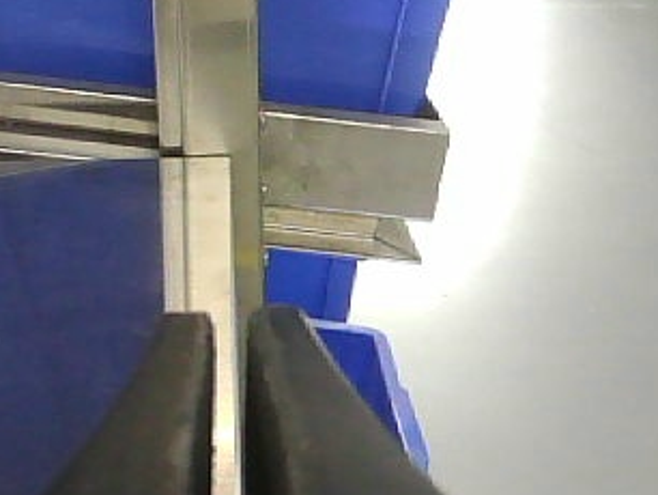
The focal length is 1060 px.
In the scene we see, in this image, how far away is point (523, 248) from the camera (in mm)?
2323

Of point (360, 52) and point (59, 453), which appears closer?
point (59, 453)

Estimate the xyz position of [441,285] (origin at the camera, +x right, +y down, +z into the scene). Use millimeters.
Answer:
(222, 72, 2178)

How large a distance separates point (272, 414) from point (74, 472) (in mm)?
19

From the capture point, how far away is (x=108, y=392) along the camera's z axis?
16.77 inches

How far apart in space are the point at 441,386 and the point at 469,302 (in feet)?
0.967

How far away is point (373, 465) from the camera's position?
8.7cm

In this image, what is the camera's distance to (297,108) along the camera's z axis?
732mm

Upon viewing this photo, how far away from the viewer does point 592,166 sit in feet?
8.890

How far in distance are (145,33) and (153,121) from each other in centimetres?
7.1

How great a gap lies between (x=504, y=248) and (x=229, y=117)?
5.661ft

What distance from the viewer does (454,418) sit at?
1792 mm

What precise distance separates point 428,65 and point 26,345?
1.304 feet

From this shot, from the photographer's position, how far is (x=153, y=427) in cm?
9.1

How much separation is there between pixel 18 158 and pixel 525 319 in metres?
1.519

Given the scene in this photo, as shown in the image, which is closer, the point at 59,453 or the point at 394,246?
the point at 59,453

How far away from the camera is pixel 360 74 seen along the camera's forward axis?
74.9 cm

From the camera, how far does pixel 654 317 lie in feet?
6.839

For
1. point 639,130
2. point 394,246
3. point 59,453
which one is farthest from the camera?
point 639,130

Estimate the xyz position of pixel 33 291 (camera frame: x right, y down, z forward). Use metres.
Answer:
(-0.138, 0.021, 0.494)

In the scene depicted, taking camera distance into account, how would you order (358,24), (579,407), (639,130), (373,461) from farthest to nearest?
(639,130), (579,407), (358,24), (373,461)

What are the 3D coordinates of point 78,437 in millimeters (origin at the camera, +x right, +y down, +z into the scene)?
(-93, 70, 399)

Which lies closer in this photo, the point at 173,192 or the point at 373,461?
the point at 373,461
